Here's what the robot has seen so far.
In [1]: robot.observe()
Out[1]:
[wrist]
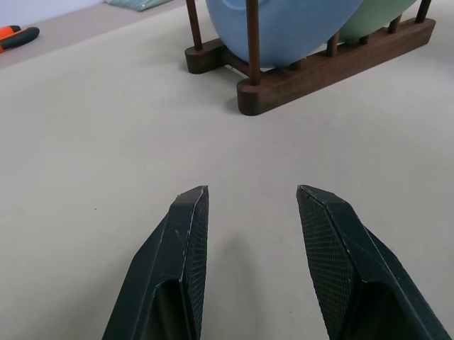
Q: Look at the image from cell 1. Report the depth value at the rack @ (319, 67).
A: Approx. 8.8 inches
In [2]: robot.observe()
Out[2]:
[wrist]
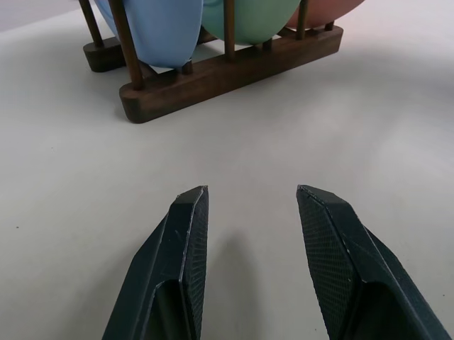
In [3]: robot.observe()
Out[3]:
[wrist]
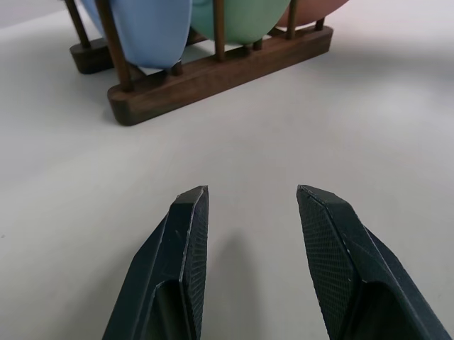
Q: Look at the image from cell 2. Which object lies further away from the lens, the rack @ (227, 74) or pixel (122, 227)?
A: The rack @ (227, 74)
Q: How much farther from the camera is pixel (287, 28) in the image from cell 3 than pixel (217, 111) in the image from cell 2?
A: 1.4 inches
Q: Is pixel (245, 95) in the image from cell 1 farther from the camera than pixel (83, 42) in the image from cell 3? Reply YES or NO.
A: NO
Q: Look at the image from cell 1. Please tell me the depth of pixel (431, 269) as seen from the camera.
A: Approx. 4.6 inches
